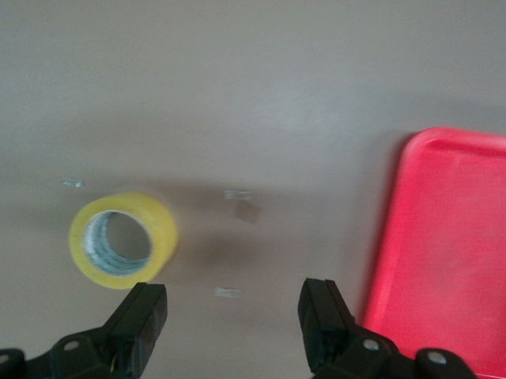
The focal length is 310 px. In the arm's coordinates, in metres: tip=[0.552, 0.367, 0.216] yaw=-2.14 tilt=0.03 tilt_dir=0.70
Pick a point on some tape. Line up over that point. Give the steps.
Tape: at (115, 272)
Where the gripper would land: (250, 219)
Error right in the picture ≈ -0.157 m
Error up in the picture ≈ -0.053 m
Picture right, in the arm's axes = (cos(yaw), sin(yaw)) = (cos(-2.14), sin(-2.14)) = (-0.539, -0.842)
Picture up, in the arm's axes = (-sin(yaw), cos(yaw)) = (0.842, -0.539)
Move = error right · picture right + error up · picture up = -0.157 · (-0.539, -0.842) + (-0.053) · (0.842, -0.539) = (0.040, 0.161) m
Goal = tip + move = (0.552, 0.367) + (0.040, 0.161) = (0.592, 0.528) m
Length of the move = √(0.040² + 0.161²) = 0.166 m
Lined up to begin with (within 0.02 m)? 0.166 ≥ 0.02, so no
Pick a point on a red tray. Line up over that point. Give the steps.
Red tray: at (438, 292)
Where the gripper would land: (250, 219)
Error right in the picture ≈ 0.241 m
Error up in the picture ≈ -0.099 m
Picture right, in the arm's axes = (cos(yaw), sin(yaw)) = (cos(-2.14), sin(-2.14)) = (-0.539, -0.842)
Picture up, in the arm's axes = (-sin(yaw), cos(yaw)) = (0.842, -0.539)
Move = error right · picture right + error up · picture up = 0.241 · (-0.539, -0.842) + (-0.099) · (0.842, -0.539) = (-0.213, -0.150) m
Goal = tip + move = (0.552, 0.367) + (-0.213, -0.150) = (0.339, 0.217) m
Length of the move = √((-0.213)² + (-0.150)²) = 0.261 m
Lined up to begin with (within 0.02 m)? 0.261 ≥ 0.02, so no
